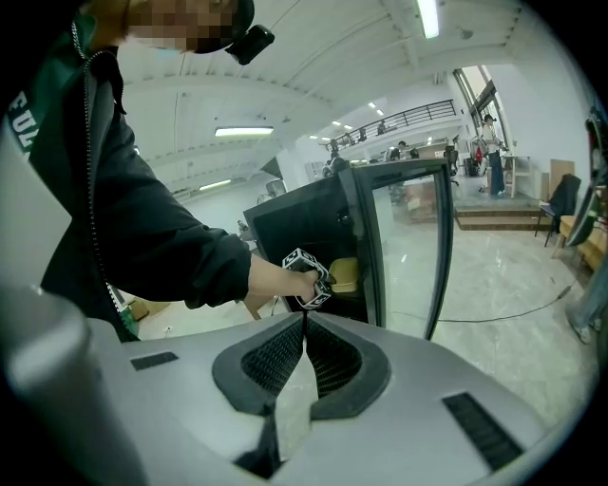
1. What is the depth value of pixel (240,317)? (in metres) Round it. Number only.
1.61
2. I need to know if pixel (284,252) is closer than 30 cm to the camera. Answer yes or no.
No
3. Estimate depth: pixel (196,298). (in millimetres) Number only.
215
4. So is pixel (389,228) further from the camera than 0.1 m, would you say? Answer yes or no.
Yes
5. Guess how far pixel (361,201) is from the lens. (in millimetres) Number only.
212
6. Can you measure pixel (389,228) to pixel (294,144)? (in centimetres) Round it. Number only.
435
